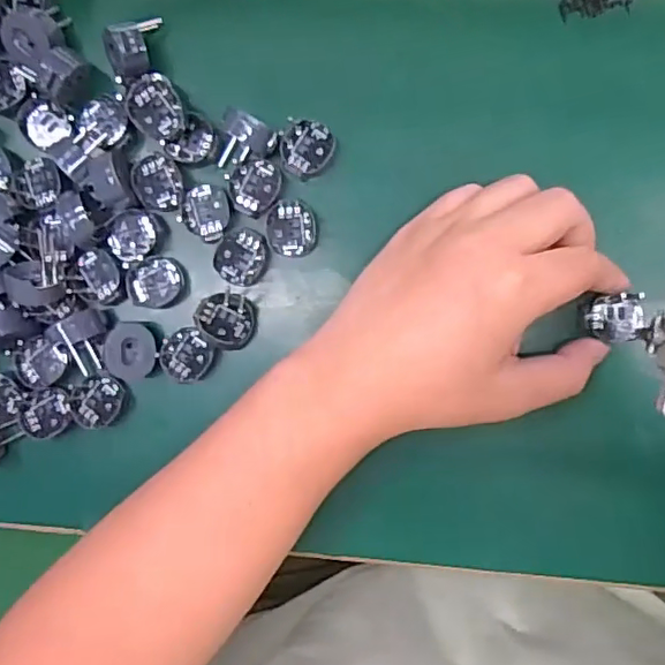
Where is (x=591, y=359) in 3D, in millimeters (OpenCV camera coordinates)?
(123, 13, 315)

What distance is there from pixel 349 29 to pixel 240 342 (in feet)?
0.551

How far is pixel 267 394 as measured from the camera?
0.972ft

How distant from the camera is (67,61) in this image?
319mm

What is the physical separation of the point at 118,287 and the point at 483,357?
18.6 cm

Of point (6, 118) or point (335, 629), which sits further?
point (335, 629)

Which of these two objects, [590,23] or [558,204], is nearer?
[558,204]

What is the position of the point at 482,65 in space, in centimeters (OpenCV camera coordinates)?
(7.5, -13.5, 33.1)

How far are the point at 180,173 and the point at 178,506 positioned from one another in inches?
6.41

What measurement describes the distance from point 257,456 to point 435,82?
0.672ft

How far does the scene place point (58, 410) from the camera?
34.2cm

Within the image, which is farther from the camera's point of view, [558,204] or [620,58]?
[620,58]

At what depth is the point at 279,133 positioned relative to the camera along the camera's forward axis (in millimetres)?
323

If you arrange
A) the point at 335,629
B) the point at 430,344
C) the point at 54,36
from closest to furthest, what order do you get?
the point at 430,344
the point at 54,36
the point at 335,629

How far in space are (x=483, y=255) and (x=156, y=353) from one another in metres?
0.169

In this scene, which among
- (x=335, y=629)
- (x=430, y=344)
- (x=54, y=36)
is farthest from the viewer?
(x=335, y=629)

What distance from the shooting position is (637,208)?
13.17 inches

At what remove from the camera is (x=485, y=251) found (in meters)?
0.276

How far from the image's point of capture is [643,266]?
332mm

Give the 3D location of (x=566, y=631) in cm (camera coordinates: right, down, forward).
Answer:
(13.5, 17.3, 38.7)

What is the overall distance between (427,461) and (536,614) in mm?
132

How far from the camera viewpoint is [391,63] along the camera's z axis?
330 mm

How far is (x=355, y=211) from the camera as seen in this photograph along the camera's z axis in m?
0.340
